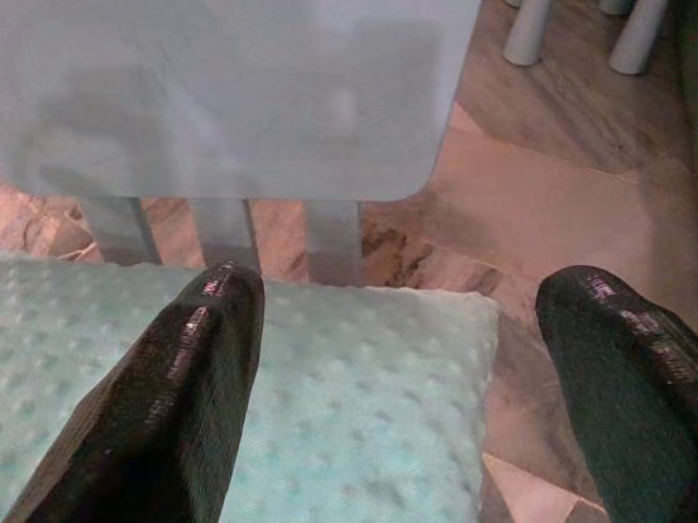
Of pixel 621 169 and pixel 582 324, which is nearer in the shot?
pixel 582 324

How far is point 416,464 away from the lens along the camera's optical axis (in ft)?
0.883

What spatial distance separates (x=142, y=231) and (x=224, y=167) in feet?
0.389

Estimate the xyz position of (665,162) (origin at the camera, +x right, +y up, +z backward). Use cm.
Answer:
(63.5, 19.9, -101.1)

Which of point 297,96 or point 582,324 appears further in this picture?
point 297,96

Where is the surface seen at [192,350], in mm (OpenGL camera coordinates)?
(-22, -12, -72)

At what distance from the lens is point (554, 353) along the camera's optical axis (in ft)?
0.329

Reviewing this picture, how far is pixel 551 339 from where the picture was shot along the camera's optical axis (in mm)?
101

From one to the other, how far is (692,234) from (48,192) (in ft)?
3.263

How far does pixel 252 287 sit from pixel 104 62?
0.790ft

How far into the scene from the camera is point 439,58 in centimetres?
26.1

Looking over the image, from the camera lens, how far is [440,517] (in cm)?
26.0

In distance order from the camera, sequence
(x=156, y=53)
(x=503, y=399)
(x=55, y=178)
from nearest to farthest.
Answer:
1. (x=156, y=53)
2. (x=55, y=178)
3. (x=503, y=399)

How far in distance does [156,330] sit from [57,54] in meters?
0.266

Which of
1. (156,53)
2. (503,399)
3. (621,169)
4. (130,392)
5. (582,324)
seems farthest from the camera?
(621,169)

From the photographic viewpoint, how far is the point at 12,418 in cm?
29.9

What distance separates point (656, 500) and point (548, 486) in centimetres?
75.1

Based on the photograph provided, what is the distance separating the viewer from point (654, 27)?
107.2 cm

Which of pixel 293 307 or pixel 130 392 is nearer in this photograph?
pixel 130 392

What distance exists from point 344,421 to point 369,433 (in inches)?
0.58

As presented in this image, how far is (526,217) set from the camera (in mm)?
957

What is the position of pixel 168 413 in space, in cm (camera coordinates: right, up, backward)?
(-2.2, -1.8, -6.3)

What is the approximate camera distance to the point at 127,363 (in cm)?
7.0
